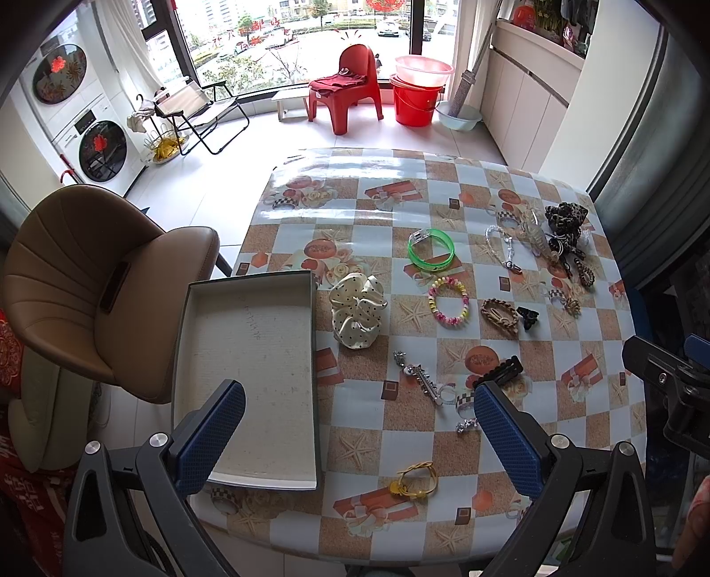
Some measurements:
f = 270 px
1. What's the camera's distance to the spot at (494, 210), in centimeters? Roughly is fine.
46 centimeters or so.
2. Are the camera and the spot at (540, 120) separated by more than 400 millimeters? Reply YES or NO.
YES.
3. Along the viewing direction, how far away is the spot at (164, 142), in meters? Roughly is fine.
The camera is 1.59 meters from the spot at (164, 142).
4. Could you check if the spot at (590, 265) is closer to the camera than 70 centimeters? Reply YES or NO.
YES.
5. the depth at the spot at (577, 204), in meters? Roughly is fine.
Maybe 0.40 meters.
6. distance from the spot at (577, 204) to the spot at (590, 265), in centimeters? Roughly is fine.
About 13 centimeters apart.
